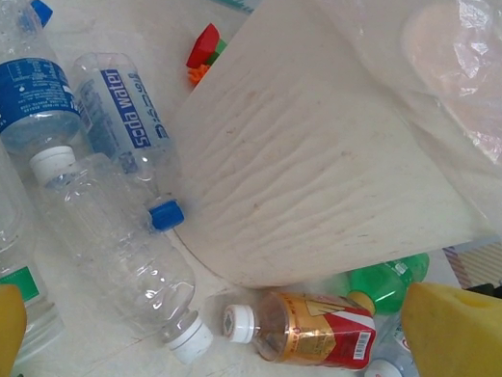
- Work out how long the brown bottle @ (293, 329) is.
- Best guess, 13.6 centimeters.
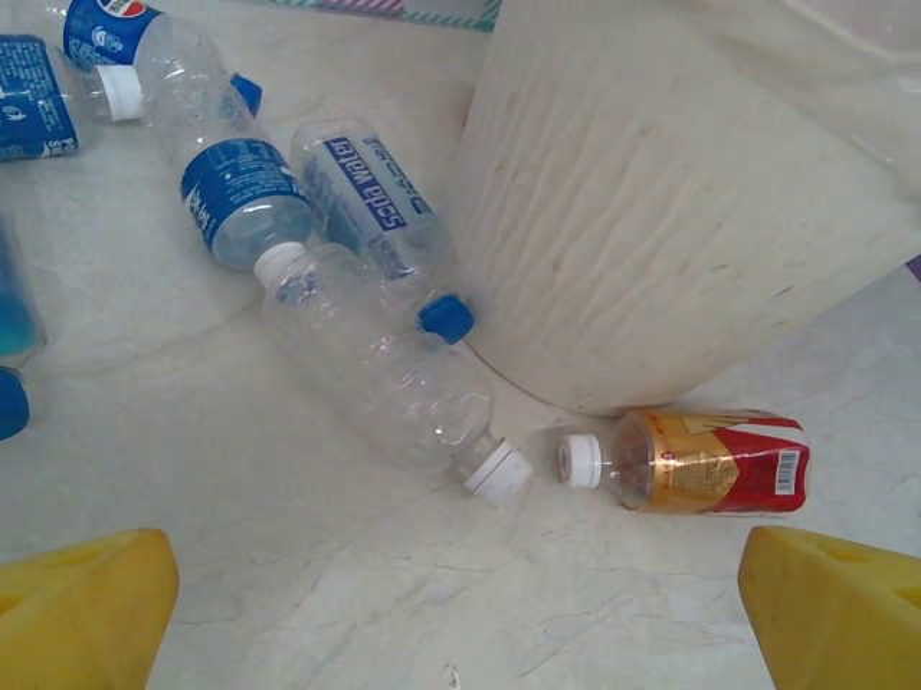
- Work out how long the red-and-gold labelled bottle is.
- Best guess, 13.4 centimeters.
